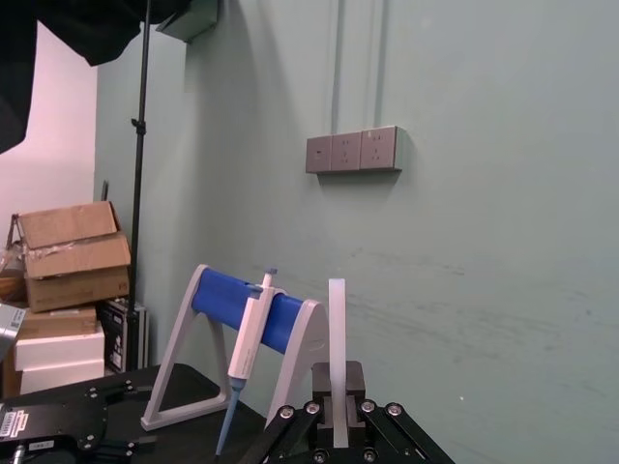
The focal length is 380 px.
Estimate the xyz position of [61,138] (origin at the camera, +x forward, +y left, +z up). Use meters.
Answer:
(2.215, 1.478, 0.585)

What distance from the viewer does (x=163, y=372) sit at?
0.621 metres

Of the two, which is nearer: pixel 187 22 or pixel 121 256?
pixel 187 22

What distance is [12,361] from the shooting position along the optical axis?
1.456 m

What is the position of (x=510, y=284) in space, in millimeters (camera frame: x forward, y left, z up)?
(639, -332, -79)

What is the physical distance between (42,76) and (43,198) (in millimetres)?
684

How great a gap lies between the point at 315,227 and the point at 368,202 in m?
0.172

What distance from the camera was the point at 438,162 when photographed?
0.731 m

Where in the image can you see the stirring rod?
(337, 338)

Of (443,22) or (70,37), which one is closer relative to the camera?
(443,22)

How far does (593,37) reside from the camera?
0.560m

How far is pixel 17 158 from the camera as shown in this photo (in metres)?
2.102

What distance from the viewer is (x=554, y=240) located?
0.594m

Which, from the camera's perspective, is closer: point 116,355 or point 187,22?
point 187,22

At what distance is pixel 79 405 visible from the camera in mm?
430

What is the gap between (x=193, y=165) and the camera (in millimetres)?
1416

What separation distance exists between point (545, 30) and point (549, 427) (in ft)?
2.074

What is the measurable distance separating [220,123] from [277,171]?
363 mm
